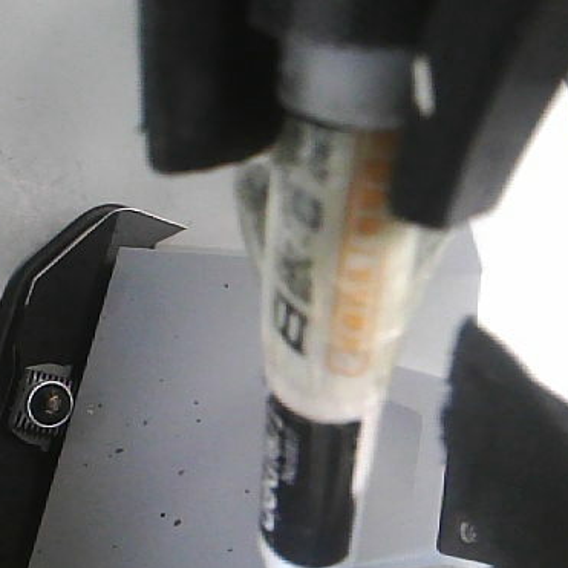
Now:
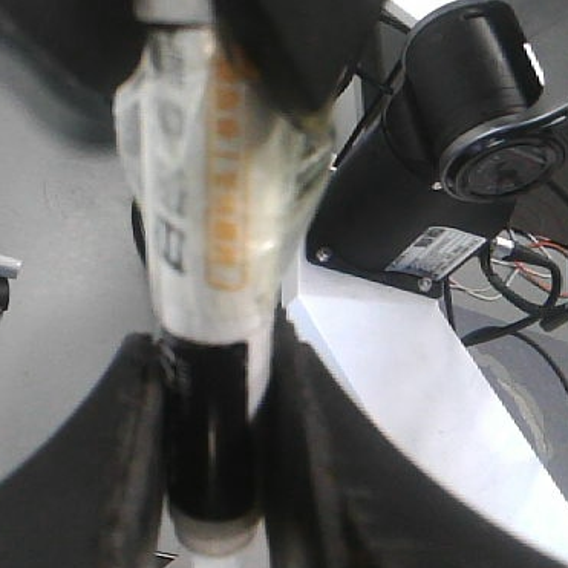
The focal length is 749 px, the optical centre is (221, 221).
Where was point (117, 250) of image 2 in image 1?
out of view
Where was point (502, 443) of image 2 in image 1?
[560, 153]
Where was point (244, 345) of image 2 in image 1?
moved
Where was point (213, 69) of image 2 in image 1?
moved
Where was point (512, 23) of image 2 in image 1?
out of view
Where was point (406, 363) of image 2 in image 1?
hidden
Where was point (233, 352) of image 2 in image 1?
moved
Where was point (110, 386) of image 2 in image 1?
on the gripper
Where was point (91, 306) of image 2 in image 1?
out of view
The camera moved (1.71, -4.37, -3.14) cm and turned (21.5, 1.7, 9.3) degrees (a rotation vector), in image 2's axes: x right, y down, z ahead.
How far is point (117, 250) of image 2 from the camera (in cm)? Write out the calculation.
In image 1: out of view, so can't triangulate
Depth ~ 133.1 cm
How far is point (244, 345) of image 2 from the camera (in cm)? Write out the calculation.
In image 1: it moved, so can't triangulate
Depth ~ 9.9 cm
